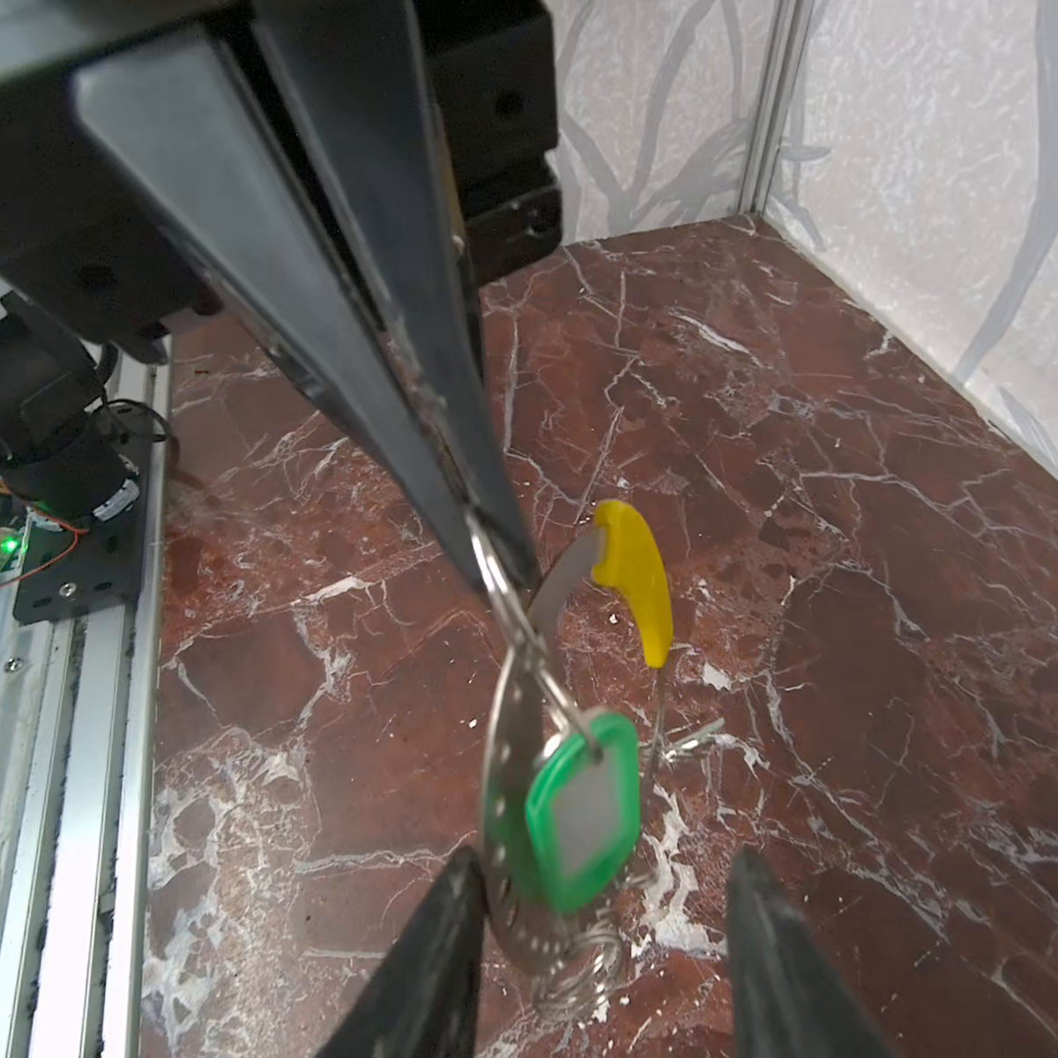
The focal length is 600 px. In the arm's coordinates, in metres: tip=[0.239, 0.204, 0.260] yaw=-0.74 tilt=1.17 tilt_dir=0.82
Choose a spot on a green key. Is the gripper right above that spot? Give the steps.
Green key: pixel (584, 815)
Going straight down, the gripper lands at: (590, 880)
Offset right in the image: about -0.001 m
Offset up in the image: about 0.007 m
Image right, in the arm's axes = (cos(yaw), sin(yaw)) = (cos(-0.74), sin(-0.74)) = (0.738, -0.674)
Image up, in the arm's axes = (-sin(yaw), cos(yaw)) = (0.674, 0.738)
Move = offset right * image right + offset up * image up = -0.001 * (0.738, -0.674) + 0.007 * (0.674, 0.738) = (0.004, 0.006) m
Target = tip + move = (0.239, 0.204) + (0.004, 0.006) = (0.243, 0.210) m
Length of the move = sqrt(0.004^2 + 0.006^2) = 0.007 m
Lined up (within 0.02 m)? 0.007 < 0.02, so yes
